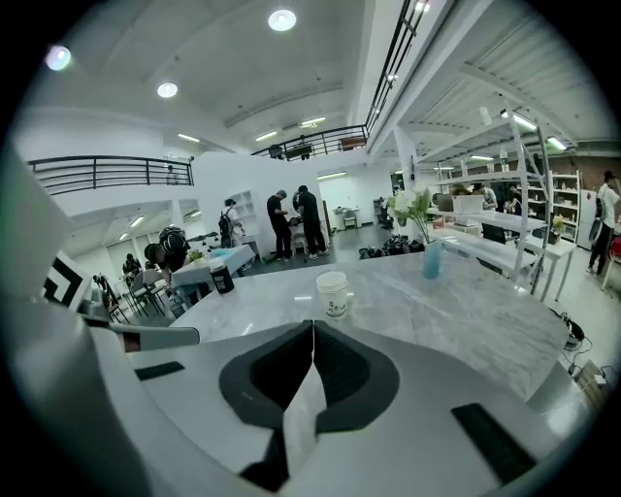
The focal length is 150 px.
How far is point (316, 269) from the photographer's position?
68.6 cm

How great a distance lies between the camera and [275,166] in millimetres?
3451

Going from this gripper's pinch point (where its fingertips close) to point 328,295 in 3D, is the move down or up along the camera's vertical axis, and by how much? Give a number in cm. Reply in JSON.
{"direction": "down", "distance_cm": 4.6}

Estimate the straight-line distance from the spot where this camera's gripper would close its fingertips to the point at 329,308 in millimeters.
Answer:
250

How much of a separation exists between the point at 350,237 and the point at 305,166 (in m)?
2.41

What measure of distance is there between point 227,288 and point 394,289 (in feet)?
2.23

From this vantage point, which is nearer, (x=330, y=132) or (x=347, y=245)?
(x=347, y=245)

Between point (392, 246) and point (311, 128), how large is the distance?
5.58m

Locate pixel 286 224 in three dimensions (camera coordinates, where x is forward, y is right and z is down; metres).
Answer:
(3.376, -0.631, -0.632)

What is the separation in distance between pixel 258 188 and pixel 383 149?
12.032ft

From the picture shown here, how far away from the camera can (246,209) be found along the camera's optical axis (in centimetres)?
364.1

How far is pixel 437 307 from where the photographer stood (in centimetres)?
28.8

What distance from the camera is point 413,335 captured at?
0.795ft

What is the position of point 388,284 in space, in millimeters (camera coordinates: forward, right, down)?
(440, 243, 108)

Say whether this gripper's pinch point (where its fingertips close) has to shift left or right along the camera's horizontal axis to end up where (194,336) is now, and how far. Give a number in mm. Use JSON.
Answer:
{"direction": "left", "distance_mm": 137}

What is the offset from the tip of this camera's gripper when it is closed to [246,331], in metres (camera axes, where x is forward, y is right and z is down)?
(0.249, -0.177, 0.167)

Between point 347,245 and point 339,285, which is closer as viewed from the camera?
point 339,285

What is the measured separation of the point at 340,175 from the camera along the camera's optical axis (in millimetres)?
5139

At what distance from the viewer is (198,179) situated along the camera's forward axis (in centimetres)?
360.0

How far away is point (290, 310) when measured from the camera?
1.388 ft

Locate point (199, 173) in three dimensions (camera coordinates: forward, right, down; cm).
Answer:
(356.2, -355.0, -244.0)

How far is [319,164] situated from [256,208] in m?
2.67

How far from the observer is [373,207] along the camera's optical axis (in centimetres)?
528.6

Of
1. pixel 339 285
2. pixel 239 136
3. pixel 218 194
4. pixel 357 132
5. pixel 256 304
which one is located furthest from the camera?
pixel 239 136

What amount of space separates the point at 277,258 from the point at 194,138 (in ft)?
17.77

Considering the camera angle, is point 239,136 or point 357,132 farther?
point 239,136

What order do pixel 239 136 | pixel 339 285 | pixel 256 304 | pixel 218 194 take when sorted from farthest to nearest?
pixel 239 136, pixel 218 194, pixel 256 304, pixel 339 285
